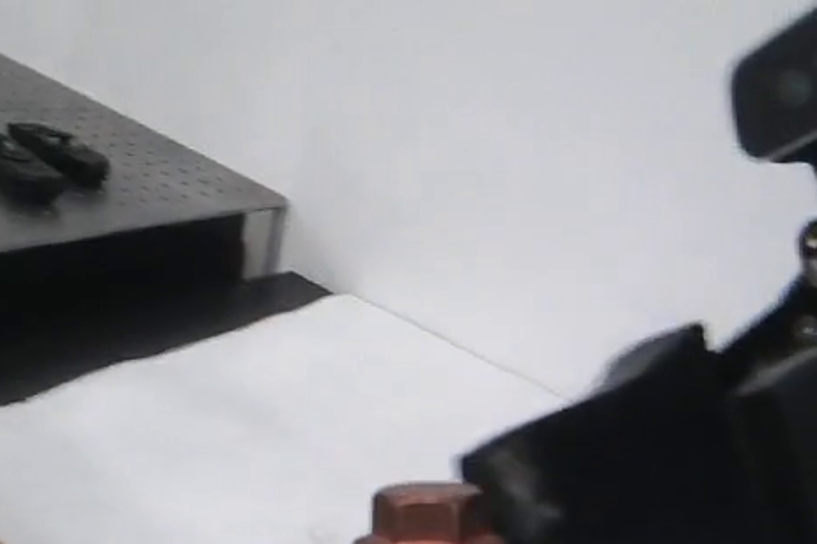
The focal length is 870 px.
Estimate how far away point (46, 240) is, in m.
0.62
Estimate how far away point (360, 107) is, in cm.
70.8
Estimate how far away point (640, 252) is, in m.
0.63
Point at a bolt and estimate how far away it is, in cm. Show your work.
Pixel: (429, 527)
Endpoints: (373, 528), (490, 528)
Size in pixels = 490 - 373 = 117 px
Physical size ≈ 1.6 cm
Distance = focal length * physical size / size in pixels = 870 * 1.6 / 117 = 11.9 cm
